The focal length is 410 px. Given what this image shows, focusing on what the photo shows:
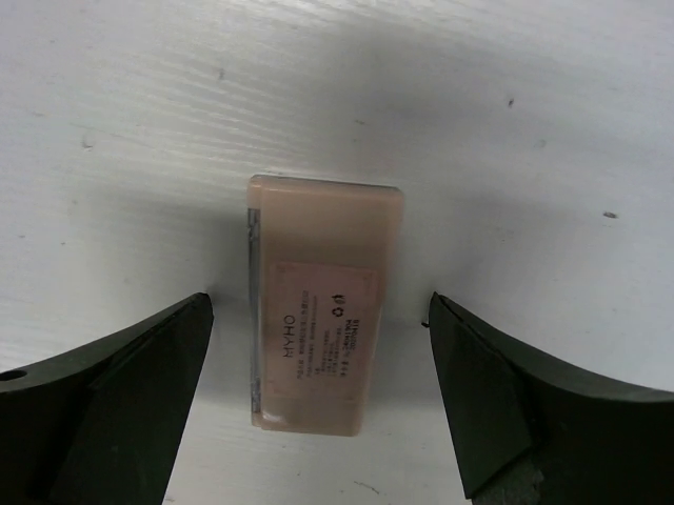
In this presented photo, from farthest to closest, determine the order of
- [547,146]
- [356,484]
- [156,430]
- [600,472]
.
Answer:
1. [356,484]
2. [547,146]
3. [156,430]
4. [600,472]

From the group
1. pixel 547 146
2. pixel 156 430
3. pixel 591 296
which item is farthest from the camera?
pixel 591 296

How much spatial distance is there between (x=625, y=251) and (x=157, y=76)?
0.523ft

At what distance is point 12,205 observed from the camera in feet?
0.44

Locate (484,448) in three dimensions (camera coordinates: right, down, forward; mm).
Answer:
(34, 44, 94)

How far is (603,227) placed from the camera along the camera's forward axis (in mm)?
136

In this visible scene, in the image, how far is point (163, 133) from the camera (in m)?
0.12

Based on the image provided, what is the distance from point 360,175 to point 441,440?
130 mm

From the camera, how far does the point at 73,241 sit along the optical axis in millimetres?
141

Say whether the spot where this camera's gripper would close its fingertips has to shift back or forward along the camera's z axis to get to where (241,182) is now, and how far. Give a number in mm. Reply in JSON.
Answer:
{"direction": "back", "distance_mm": 19}

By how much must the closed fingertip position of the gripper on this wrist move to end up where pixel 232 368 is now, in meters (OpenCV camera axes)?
(-0.036, 0.028, 0.018)

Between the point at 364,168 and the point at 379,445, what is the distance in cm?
13.0

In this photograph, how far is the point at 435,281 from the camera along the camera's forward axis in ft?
0.48

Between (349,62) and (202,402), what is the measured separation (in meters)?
0.15

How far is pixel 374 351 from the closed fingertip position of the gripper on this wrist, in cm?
2.7

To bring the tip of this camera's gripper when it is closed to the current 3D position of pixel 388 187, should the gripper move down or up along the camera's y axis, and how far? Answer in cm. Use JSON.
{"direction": "up", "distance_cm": 3.9}

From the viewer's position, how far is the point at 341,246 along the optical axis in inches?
5.17

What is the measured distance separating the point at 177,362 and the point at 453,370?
3.10 inches

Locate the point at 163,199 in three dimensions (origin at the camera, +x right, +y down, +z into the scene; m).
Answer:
(-0.056, -0.019, 0.133)

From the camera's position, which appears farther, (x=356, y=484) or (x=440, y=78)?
(x=356, y=484)

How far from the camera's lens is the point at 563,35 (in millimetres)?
110

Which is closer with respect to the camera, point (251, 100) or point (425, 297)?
point (251, 100)

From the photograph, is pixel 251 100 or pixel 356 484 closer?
pixel 251 100

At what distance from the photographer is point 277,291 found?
139mm

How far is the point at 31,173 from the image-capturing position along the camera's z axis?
130mm

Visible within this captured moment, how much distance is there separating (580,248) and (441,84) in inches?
2.93

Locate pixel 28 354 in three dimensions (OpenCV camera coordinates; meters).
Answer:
(-0.126, 0.039, 0.166)
